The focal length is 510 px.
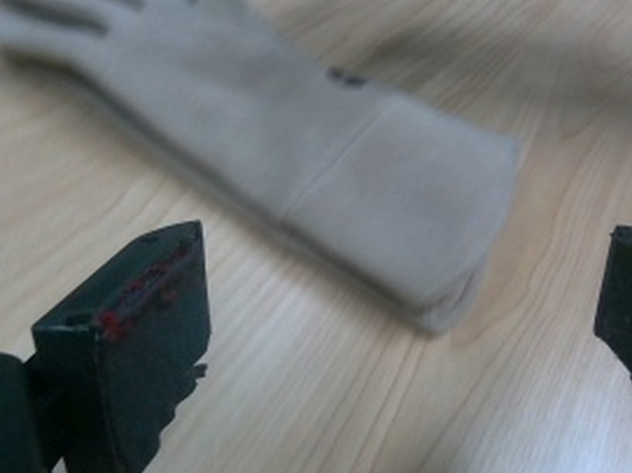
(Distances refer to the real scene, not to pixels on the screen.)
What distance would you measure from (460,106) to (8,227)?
0.19 meters

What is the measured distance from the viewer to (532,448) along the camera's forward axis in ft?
0.43

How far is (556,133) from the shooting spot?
226mm

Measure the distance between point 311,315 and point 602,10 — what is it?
304 mm

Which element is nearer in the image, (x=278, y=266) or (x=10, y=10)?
(x=278, y=266)

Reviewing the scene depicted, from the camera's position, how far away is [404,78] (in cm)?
25.4

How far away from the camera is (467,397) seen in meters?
0.14

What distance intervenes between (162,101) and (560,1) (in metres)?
0.28

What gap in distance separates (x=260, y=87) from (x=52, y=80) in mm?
107

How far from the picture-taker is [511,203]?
0.640ft

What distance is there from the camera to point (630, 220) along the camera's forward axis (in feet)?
0.62

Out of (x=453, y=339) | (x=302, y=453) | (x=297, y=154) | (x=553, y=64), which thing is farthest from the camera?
(x=553, y=64)

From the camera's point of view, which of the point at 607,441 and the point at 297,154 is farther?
the point at 297,154

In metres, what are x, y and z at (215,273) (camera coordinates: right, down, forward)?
(-0.033, 0.012, 0.170)

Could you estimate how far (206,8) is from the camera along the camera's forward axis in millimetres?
219

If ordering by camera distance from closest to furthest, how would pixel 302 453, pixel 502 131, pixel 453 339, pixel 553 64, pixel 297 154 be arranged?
pixel 302 453, pixel 453 339, pixel 297 154, pixel 502 131, pixel 553 64

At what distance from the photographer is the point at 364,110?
0.615 ft

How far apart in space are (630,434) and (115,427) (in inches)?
5.31

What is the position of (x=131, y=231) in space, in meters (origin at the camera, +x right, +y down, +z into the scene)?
(-0.064, -0.002, 0.181)

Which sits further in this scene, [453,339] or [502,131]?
[502,131]

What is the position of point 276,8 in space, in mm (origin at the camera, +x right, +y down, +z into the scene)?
(-23, -134, 299)

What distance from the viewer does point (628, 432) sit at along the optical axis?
0.441 ft

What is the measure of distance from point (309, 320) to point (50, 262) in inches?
3.43
